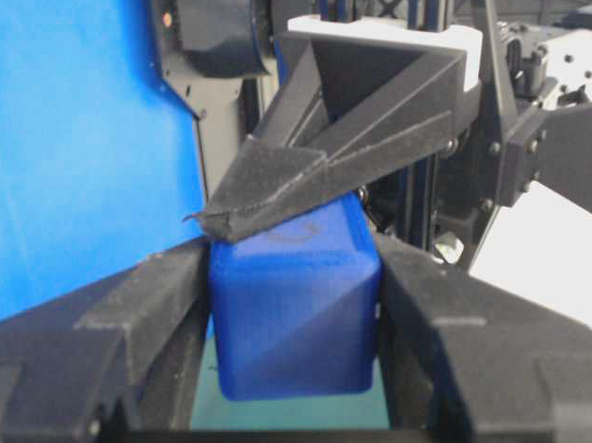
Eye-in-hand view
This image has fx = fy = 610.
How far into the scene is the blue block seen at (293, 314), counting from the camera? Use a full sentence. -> The distance between the lens and the blue block seen at (293, 314) is 127 mm.
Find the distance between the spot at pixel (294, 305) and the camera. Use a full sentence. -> The spot at pixel (294, 305) appears at a camera distance of 126 mm.
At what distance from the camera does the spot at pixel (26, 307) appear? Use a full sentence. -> As far as I can tell, the spot at pixel (26, 307) is 441 mm from the camera.
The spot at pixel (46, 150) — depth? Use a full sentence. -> The estimated depth of the spot at pixel (46, 150) from the camera is 440 mm.
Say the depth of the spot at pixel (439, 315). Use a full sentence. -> From where the picture was taken, the spot at pixel (439, 315) is about 96 mm away.
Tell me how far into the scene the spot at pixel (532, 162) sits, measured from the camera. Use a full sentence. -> Looking through the camera, the spot at pixel (532, 162) is about 217 mm away.
